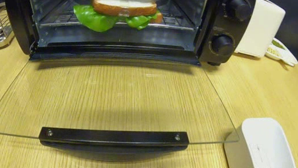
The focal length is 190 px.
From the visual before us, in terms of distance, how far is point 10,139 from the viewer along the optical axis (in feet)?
0.52

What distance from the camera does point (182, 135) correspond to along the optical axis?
146mm

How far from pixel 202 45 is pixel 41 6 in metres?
0.25

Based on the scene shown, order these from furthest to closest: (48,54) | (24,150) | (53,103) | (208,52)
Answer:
(208,52)
(48,54)
(53,103)
(24,150)

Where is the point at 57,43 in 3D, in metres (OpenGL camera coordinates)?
(-0.126, 0.070, -0.239)

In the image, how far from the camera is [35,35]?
0.22 m

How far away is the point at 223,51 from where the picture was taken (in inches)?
10.31

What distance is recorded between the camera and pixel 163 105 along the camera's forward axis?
0.24 metres

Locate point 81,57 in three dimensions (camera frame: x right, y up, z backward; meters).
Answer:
(-0.091, 0.045, -0.246)

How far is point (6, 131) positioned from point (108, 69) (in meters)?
0.17

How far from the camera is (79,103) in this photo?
0.702 feet

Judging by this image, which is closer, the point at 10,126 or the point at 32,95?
the point at 10,126

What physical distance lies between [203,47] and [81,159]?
23.6cm

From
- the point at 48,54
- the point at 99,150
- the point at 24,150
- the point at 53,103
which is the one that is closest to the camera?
the point at 99,150

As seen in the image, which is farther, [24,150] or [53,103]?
[53,103]

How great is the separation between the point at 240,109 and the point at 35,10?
33.7 cm

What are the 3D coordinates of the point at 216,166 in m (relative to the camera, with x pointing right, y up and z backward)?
(0.081, -0.103, -0.185)

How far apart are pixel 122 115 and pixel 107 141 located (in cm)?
8.2

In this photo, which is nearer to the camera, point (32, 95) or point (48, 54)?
point (32, 95)

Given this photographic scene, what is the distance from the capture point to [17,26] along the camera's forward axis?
19.9cm

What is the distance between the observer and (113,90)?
23.9 cm

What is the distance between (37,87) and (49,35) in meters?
0.10

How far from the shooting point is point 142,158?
0.583 feet
